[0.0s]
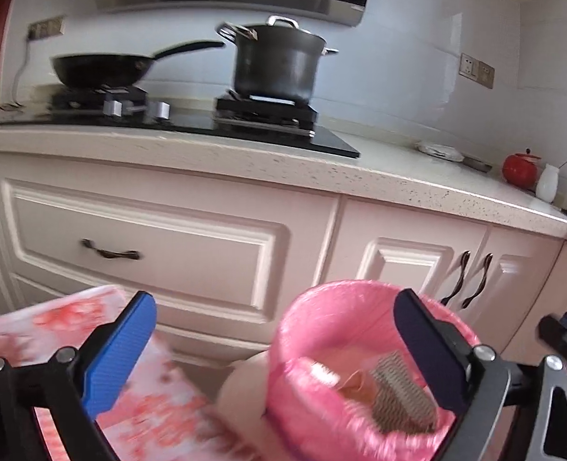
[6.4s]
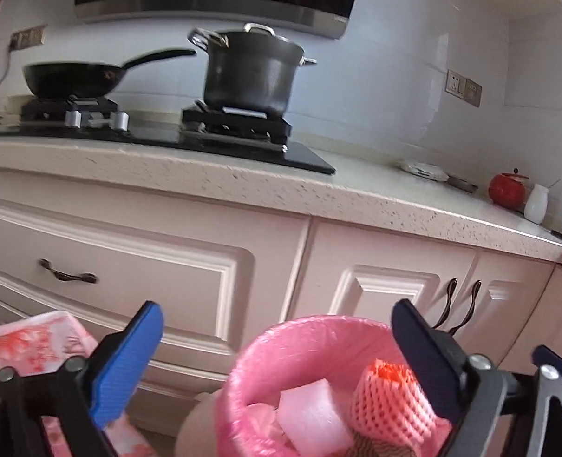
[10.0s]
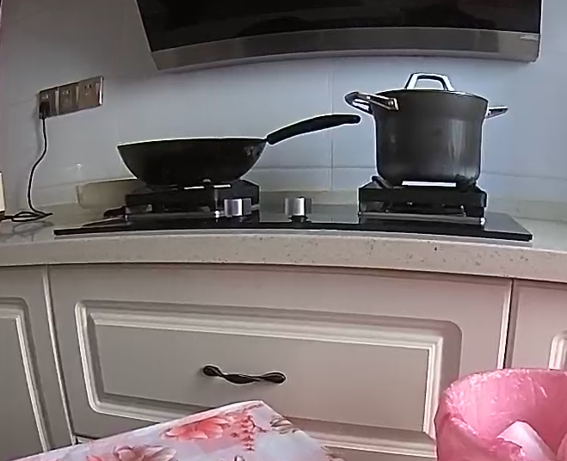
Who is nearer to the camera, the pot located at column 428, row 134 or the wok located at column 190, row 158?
pot
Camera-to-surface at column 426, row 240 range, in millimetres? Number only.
637
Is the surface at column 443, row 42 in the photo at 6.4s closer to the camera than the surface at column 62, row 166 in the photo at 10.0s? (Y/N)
Y
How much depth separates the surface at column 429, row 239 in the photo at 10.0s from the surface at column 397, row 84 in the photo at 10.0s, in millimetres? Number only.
561
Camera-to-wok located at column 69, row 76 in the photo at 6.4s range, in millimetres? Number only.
440
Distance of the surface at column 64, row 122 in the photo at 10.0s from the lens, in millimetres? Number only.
1533
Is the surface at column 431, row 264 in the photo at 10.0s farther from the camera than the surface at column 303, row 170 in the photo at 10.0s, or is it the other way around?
surface at column 303, row 170 in the photo at 10.0s
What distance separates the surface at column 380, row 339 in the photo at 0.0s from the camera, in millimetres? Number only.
385
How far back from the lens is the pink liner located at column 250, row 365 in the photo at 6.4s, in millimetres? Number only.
222
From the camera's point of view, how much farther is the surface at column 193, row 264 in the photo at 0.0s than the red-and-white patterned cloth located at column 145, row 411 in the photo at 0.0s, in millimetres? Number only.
250
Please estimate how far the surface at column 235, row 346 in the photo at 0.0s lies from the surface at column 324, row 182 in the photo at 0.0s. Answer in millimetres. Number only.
371
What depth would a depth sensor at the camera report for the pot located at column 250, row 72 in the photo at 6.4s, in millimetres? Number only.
485
